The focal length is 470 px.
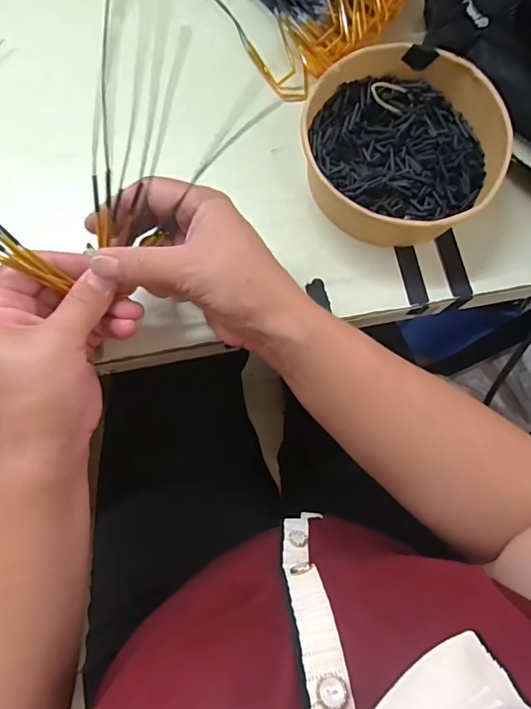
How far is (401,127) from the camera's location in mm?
350

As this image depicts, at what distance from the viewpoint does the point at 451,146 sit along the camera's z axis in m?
0.347

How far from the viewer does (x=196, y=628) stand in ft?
0.804

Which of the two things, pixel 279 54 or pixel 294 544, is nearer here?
pixel 294 544

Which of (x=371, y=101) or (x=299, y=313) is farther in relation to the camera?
(x=371, y=101)

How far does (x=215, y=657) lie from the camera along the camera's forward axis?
21.5cm

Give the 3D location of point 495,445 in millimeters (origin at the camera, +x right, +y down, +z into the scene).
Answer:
(140, 55, 284)

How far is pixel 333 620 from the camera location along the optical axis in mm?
216

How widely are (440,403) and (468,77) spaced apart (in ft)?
0.792

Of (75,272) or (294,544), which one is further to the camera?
(294,544)

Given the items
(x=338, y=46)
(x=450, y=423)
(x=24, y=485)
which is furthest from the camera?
(x=338, y=46)

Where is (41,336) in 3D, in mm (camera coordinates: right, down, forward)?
(-121, -10, 252)

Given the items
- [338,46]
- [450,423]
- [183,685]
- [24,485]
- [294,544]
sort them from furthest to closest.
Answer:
[338,46] > [294,544] > [450,423] > [24,485] > [183,685]

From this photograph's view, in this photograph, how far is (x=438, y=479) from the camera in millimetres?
280

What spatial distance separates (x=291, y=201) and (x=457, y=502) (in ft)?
0.780

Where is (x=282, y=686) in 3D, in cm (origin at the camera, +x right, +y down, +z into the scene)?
(0.7, 13.5, 18.9)

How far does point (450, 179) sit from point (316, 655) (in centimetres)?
31.3

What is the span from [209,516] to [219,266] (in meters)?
0.387

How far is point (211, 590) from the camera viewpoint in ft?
0.976

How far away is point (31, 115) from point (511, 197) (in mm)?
386

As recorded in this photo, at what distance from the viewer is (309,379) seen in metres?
0.280

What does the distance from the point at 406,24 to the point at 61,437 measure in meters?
0.428

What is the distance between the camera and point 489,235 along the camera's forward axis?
1.150 feet
